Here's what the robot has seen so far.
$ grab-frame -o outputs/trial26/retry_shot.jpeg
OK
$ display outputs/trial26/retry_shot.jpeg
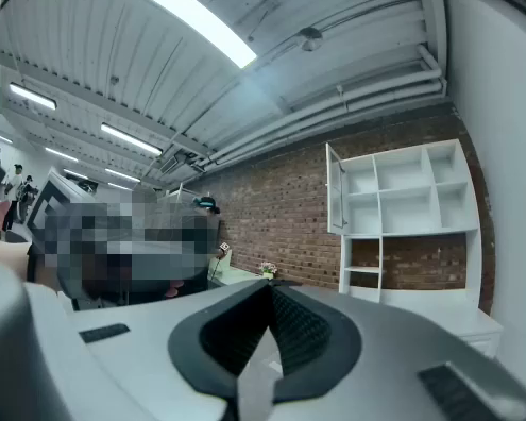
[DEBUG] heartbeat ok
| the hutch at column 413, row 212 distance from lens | 103 cm. |
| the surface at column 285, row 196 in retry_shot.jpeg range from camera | 201 cm. |
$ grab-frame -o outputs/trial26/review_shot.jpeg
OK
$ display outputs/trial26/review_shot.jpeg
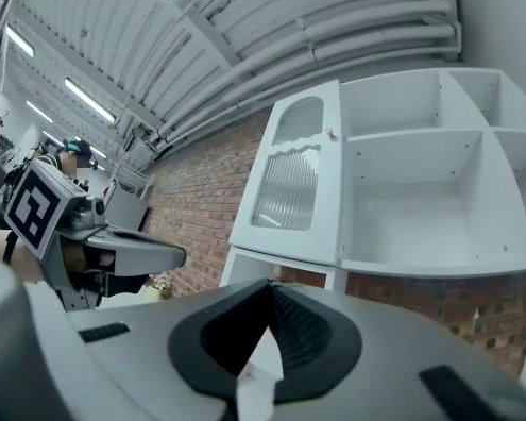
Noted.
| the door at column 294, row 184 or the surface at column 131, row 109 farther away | The surface at column 131, row 109. |
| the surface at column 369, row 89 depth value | 45 cm. |
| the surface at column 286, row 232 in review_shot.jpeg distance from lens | 38 cm. |
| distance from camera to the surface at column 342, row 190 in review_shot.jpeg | 34 cm. |
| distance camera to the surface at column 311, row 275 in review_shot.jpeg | 61 cm. |
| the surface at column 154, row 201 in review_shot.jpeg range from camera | 201 cm. |
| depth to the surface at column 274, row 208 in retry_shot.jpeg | 208 cm. |
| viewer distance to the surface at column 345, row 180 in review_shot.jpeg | 36 cm. |
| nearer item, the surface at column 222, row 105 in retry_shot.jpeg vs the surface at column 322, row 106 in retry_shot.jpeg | The surface at column 322, row 106 in retry_shot.jpeg. |
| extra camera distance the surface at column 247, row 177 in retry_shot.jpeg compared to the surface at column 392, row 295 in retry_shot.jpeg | 152 cm. |
